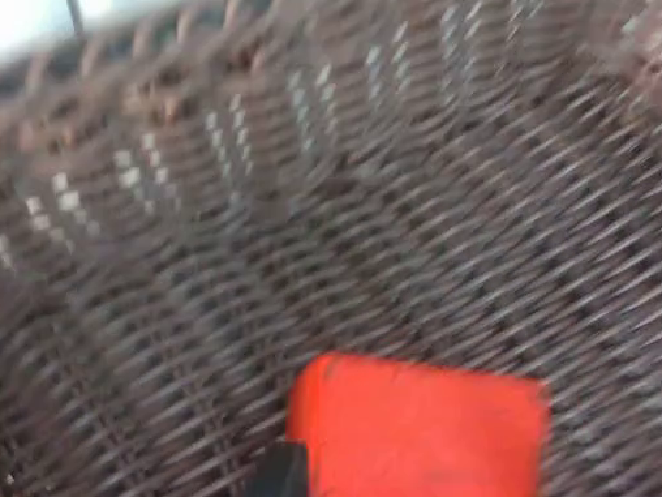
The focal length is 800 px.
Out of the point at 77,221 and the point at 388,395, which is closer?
the point at 388,395

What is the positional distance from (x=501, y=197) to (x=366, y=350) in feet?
0.208

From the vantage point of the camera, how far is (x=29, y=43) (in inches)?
8.94

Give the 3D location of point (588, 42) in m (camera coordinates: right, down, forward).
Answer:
(0.079, -0.063, 0.251)

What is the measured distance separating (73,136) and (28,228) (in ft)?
0.094

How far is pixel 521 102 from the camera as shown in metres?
0.251

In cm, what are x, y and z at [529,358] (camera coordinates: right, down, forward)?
(5.7, 3.1, 22.8)

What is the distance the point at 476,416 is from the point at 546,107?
125mm

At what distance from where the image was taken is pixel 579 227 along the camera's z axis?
0.796ft

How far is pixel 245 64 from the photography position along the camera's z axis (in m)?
0.189

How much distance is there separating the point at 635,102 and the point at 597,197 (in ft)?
0.117

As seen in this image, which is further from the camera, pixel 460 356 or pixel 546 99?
pixel 546 99

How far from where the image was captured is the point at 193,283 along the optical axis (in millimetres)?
222

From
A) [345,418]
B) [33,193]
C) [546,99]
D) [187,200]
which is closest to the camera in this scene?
[345,418]

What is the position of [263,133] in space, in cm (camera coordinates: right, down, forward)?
(-1.7, -3.0, 20.9)

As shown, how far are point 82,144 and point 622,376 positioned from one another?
15.9 centimetres

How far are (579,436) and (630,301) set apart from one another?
0.143 feet

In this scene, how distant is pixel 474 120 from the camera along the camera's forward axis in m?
0.247

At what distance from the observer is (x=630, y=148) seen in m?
0.253

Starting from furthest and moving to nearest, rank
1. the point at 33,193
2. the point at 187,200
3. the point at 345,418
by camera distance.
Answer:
the point at 187,200, the point at 33,193, the point at 345,418

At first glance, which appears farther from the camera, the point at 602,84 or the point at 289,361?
the point at 602,84

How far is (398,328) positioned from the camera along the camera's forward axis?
0.743 ft

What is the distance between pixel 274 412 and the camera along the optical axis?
21.5 cm
